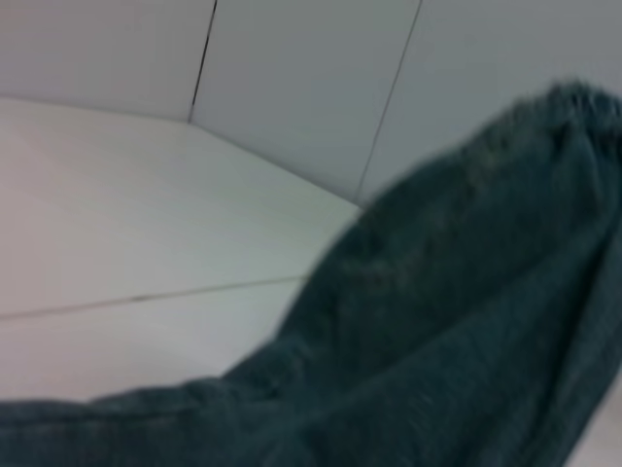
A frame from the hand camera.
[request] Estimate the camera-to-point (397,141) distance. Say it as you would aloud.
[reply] eighty centimetres
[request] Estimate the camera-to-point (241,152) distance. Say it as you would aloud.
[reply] ninety-six centimetres
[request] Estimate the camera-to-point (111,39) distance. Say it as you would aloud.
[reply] eighty-six centimetres
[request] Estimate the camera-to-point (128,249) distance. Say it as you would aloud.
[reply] forty-seven centimetres
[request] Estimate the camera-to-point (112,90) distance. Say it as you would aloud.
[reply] ninety centimetres
